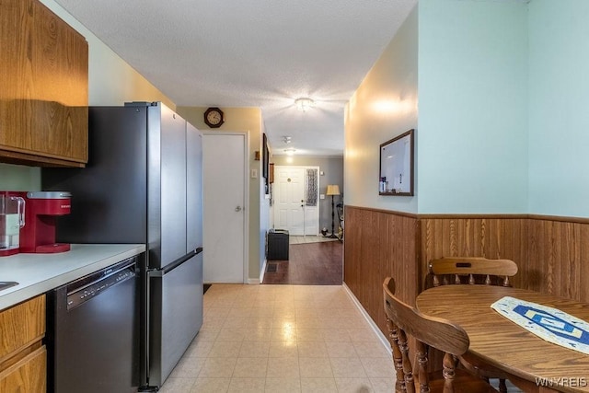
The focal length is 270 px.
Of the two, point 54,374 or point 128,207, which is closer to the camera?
point 54,374

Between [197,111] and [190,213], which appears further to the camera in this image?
[197,111]

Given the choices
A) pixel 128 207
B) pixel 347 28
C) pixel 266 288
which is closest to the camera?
pixel 128 207

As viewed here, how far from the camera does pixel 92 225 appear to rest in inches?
62.2

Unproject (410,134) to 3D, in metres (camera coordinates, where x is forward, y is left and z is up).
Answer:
(1.67, -0.71, 0.38)

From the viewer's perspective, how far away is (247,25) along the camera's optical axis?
188 cm

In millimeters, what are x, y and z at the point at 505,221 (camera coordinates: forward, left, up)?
(1661, -1277, -150)

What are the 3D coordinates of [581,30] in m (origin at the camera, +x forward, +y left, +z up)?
(1.35, -1.41, 0.82)

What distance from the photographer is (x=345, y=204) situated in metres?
3.50

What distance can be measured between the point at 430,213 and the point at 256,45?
174 centimetres

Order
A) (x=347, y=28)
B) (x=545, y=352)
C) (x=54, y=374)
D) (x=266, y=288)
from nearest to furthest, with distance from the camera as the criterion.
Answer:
(x=545, y=352) → (x=54, y=374) → (x=347, y=28) → (x=266, y=288)

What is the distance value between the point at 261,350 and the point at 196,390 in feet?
1.76

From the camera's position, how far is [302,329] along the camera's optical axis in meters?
2.34

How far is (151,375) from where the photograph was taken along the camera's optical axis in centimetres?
159

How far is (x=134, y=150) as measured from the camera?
1575 millimetres

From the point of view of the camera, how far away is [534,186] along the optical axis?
1.62 m

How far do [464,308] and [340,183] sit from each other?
277 inches

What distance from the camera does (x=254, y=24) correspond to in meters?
1.87

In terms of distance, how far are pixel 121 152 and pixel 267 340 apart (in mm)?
1703

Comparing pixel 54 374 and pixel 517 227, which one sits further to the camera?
pixel 517 227

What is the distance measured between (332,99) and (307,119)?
883 mm

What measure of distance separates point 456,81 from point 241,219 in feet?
9.11

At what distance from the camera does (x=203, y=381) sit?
1.70m
